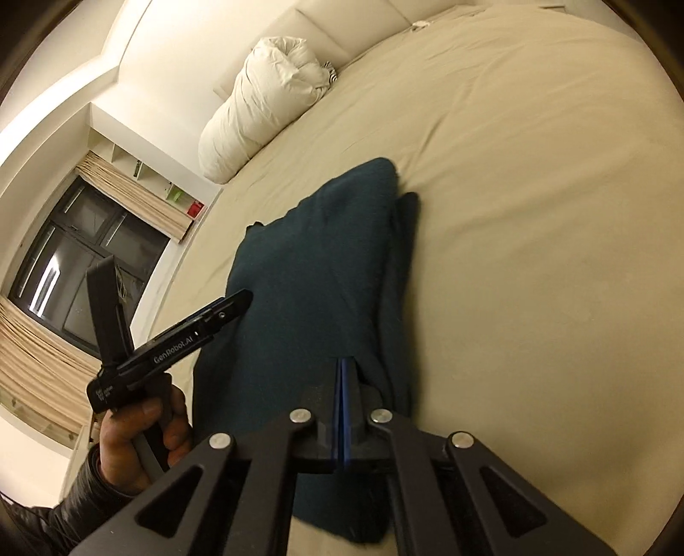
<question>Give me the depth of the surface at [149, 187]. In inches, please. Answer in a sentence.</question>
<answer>The camera is separated from the surface at [149, 187] by 85.0 in.</answer>
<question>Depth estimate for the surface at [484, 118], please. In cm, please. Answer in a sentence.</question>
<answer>In this image, the depth of the surface at [484, 118] is roughly 17.9 cm.</answer>
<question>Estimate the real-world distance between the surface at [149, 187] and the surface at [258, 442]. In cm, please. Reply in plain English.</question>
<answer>Straight-line distance, the surface at [149, 187] to the surface at [258, 442]: 327.3 cm.</answer>
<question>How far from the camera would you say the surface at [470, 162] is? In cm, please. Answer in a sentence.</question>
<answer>The surface at [470, 162] is at a depth of 16.8 cm.</answer>
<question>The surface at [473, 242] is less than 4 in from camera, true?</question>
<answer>No</answer>
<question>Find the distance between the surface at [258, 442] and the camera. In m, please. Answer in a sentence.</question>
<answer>From where the picture was taken, the surface at [258, 442] is about 0.064 m away.</answer>
